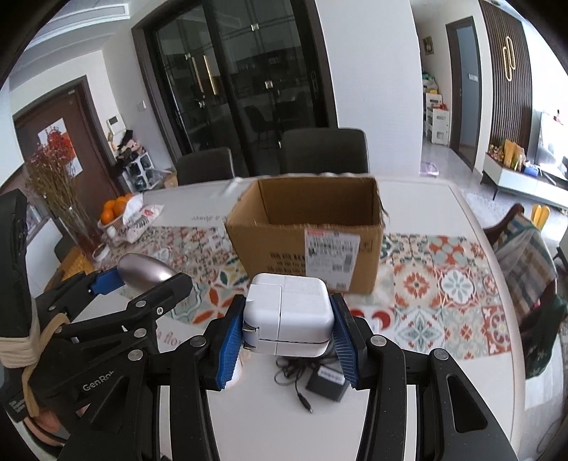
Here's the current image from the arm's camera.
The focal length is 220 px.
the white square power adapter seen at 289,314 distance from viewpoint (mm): 95
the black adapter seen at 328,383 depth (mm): 243
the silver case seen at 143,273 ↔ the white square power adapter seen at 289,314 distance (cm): 11.7
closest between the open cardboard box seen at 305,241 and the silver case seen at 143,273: silver case
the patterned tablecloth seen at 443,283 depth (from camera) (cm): 33.6
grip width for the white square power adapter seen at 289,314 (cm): 4.3
